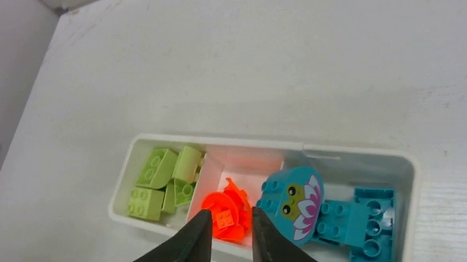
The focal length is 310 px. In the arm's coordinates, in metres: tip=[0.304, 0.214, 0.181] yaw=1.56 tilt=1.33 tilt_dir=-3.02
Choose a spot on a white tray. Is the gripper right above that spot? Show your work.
White tray: pixel (245, 160)
Where the gripper would land: (318, 260)
Error right in the picture ≈ -0.054 m
Error up in the picture ≈ 0.096 m
Picture right, in the arm's axes = (cos(yaw), sin(yaw)) = (cos(1.56), sin(1.56)) = (0.011, 1.000)
Picture up, in the arm's axes = (-sin(yaw), cos(yaw)) = (-1.000, 0.011)
Move = error right * picture right + error up * picture up = -0.054 * (0.011, 1.000) + 0.096 * (-1.000, 0.011) = (-0.097, -0.053) m
Target = tip + move = (0.304, 0.214) + (-0.097, -0.053) = (0.207, 0.161) m
Distance to move = sqrt((-0.097)^2 + (-0.053)^2) = 0.111 m
Lined up (within 0.02 m)? 0.111 >= 0.02, so no
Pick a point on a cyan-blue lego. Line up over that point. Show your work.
Cyan-blue lego: pixel (292, 192)
Where the gripper would land: (318, 260)
Error right in the picture ≈ 0.002 m
Error up in the picture ≈ 0.043 m
Picture right, in the arm's axes = (cos(yaw), sin(yaw)) = (cos(1.56), sin(1.56)) = (0.011, 1.000)
Picture up, in the arm's axes = (-sin(yaw), cos(yaw)) = (-1.000, 0.011)
Move = error right * picture right + error up * picture up = 0.002 * (0.011, 1.000) + 0.043 * (-1.000, 0.011) = (-0.043, 0.002) m
Target = tip + move = (0.304, 0.214) + (-0.043, 0.002) = (0.261, 0.216) m
Distance to move = sqrt((-0.043)^2 + 0.002^2) = 0.043 m
Lined up to begin with (within 0.02 m)? 0.043 >= 0.02, so no
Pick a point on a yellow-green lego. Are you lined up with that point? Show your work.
Yellow-green lego: pixel (144, 203)
Where the gripper would land: (318, 260)
Error right in the picture ≈ -0.166 m
Error up in the picture ≈ 0.064 m
Picture right, in the arm's axes = (cos(yaw), sin(yaw)) = (cos(1.56), sin(1.56)) = (0.011, 1.000)
Picture up, in the arm's axes = (-sin(yaw), cos(yaw)) = (-1.000, 0.011)
Move = error right * picture right + error up * picture up = -0.166 * (0.011, 1.000) + 0.064 * (-1.000, 0.011) = (-0.066, -0.165) m
Target = tip + move = (0.304, 0.214) + (-0.066, -0.165) = (0.238, 0.049) m
Distance to move = sqrt((-0.066)^2 + (-0.165)^2) = 0.178 m
Lined up (within 0.02 m)? 0.178 >= 0.02, so no
